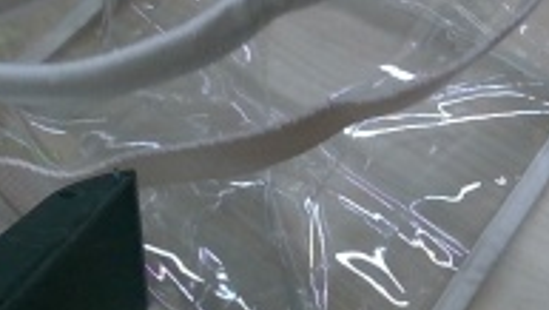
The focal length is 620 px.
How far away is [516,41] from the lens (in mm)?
305

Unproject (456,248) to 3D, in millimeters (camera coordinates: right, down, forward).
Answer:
(77, 40, 254)

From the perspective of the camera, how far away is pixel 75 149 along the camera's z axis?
31.5 cm

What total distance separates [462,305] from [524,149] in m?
0.08

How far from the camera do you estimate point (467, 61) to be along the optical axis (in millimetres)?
295

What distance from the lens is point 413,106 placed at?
293 millimetres

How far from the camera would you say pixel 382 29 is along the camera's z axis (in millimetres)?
321

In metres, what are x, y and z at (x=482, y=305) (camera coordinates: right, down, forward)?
(0.084, 0.061, 0.241)

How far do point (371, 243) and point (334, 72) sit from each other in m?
0.09

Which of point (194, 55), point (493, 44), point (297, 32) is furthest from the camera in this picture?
point (297, 32)

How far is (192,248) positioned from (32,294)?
0.675ft

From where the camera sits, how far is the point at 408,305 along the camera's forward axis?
24.6 centimetres

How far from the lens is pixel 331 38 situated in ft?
1.06

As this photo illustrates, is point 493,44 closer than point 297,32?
Yes

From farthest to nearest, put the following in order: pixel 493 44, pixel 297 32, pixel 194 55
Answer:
pixel 297 32
pixel 493 44
pixel 194 55

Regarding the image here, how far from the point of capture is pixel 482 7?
0.32 meters

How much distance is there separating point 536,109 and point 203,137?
0.16m

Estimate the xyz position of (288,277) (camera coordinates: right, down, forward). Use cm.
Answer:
(0.7, 5.1, 26.0)

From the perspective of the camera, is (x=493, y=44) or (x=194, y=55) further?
(x=493, y=44)

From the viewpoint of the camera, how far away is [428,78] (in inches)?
11.54

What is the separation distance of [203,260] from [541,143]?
0.527 feet

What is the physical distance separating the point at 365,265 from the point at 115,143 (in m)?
0.14
